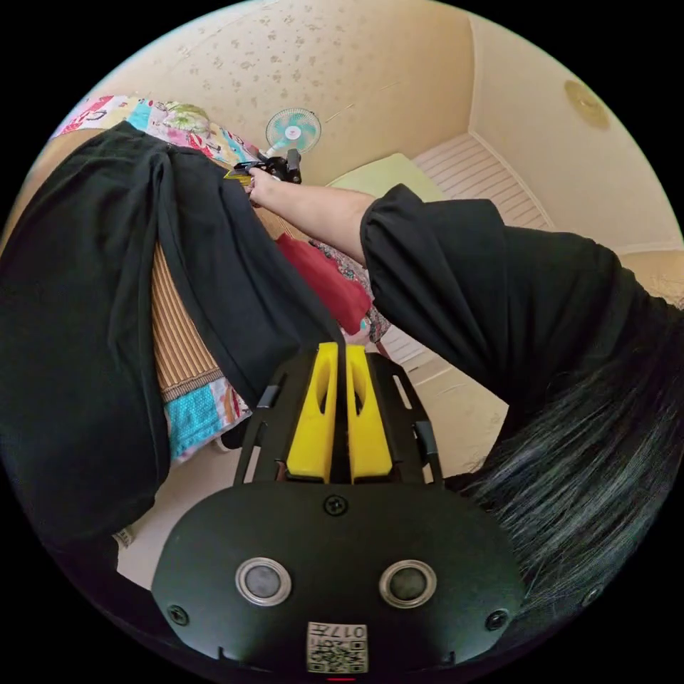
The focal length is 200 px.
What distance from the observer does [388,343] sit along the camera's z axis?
106.62 inches

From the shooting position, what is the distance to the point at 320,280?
566 millimetres

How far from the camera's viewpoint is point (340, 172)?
5.441ft

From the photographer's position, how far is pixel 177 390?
0.183 meters

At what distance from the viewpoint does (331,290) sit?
1.904 ft

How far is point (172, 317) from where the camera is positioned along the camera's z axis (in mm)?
194

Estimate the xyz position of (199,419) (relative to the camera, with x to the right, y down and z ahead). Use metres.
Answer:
(-0.186, 0.088, 0.208)

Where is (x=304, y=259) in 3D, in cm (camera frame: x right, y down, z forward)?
(-12.0, -26.5, 54.9)

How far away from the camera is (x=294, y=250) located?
0.537 m

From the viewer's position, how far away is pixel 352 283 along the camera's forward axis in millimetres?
668

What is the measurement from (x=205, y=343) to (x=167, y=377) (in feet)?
0.218

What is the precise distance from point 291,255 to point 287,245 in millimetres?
40

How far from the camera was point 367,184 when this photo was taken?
67.06 inches

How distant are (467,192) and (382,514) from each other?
10.051 feet

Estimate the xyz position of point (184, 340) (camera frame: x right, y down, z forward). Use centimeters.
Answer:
(-19.9, -1.2, 20.0)
